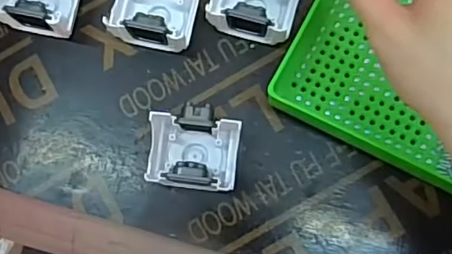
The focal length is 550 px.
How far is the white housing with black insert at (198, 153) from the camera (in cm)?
35.5
